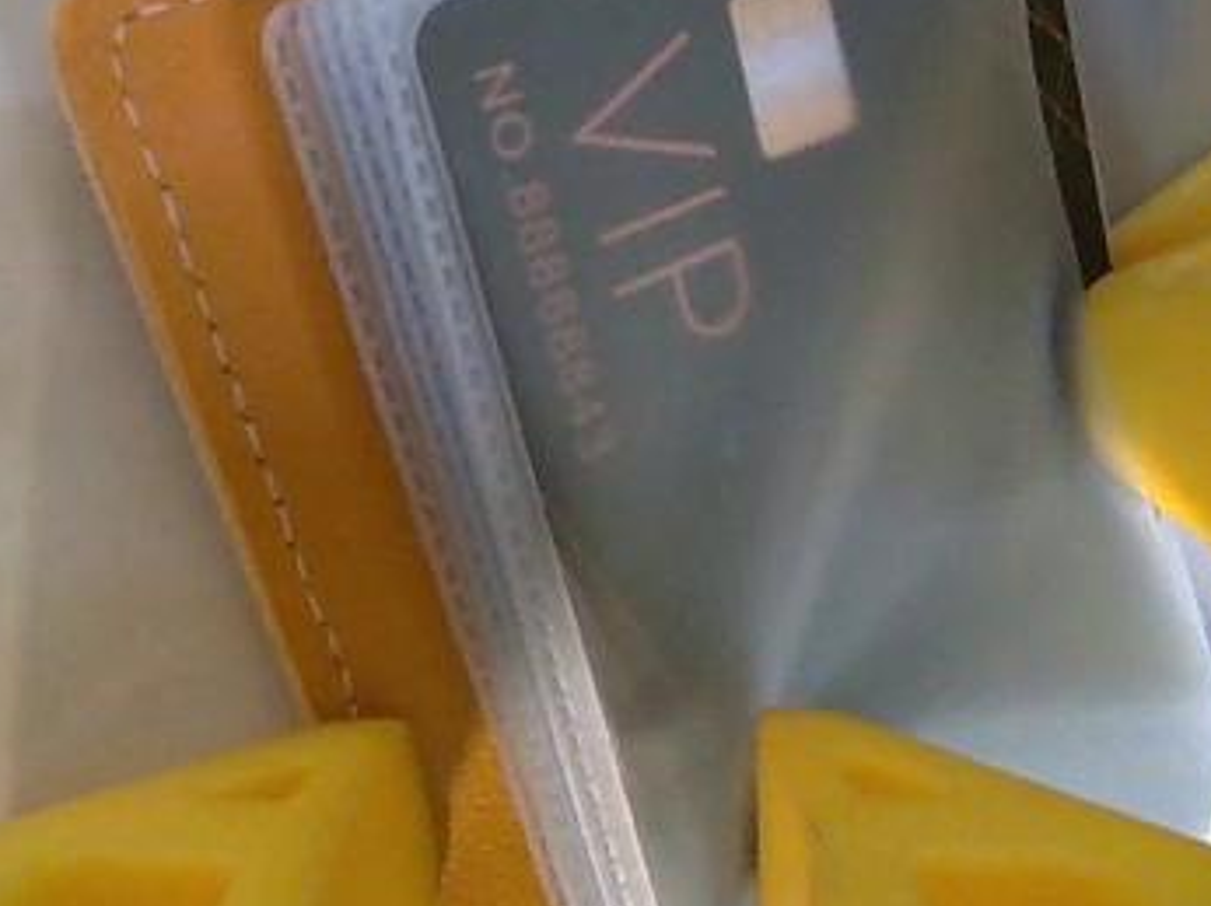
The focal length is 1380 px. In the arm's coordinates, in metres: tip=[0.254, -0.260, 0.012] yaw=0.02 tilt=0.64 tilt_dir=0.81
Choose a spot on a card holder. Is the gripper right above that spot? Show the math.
Card holder: at (215, 372)
Going straight down, the gripper lands at: (569, 776)
Error right in the picture ≈ -0.023 m
Error up in the picture ≈ 0.027 m
Picture right, in the arm's axes = (cos(yaw), sin(yaw)) = (cos(0.02), sin(0.02)) = (1.000, 0.020)
Picture up, in the arm's axes = (-sin(yaw), cos(yaw)) = (-0.020, 1.000)
Move = error right × picture right + error up × picture up = -0.023 × (1.000, 0.020) + 0.027 × (-0.020, 1.000) = (-0.024, 0.027) m
Goal = tip + move = (0.254, -0.260) + (-0.024, 0.027) = (0.230, -0.233) m
Length of the move = √((-0.024)² + 0.027²) = 0.036 m
Lined up (within 0.02 m)? 0.036 ≥ 0.02, so no
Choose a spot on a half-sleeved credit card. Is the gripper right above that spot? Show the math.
Half-sleeved credit card: at (757, 334)
Going straight down, the gripper lands at: (569, 776)
Error right in the picture ≈ 0.010 m
Error up in the picture ≈ 0.030 m
Picture right, in the arm's axes = (cos(yaw), sin(yaw)) = (cos(0.02), sin(0.02)) = (1.000, 0.020)
Picture up, in the arm's axes = (-sin(yaw), cos(yaw)) = (-0.020, 1.000)
Move = error right × picture right + error up × picture up = 0.010 × (1.000, 0.020) + 0.030 × (-0.020, 1.000) = (0.009, 0.030) m
Goal = tip + move = (0.254, -0.260) + (0.009, 0.030) = (0.263, -0.230) m
Length of the move = √(0.009² + 0.030²) = 0.031 m
Lined up (within 0.02 m)? 0.031 ≥ 0.02, so no
